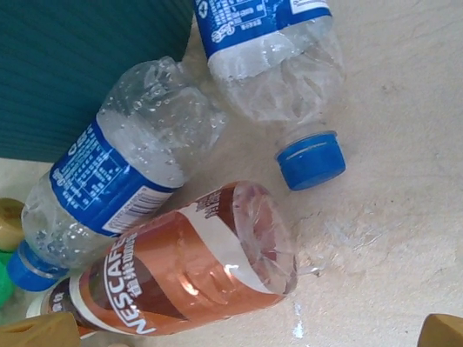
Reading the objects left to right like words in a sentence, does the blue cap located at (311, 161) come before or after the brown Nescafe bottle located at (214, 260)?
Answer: after
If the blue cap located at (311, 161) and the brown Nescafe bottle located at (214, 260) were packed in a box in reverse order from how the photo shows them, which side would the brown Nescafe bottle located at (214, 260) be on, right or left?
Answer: right
